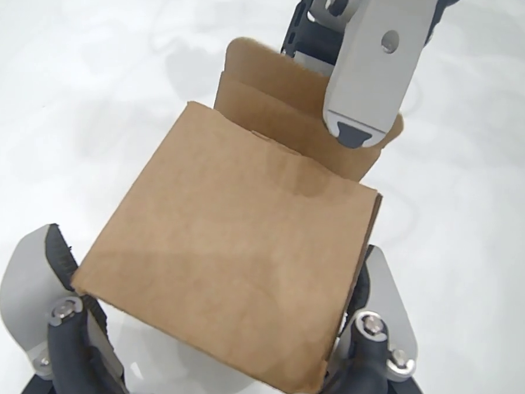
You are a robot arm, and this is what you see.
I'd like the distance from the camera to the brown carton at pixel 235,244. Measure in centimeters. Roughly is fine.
9
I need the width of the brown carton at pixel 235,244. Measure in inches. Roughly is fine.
3
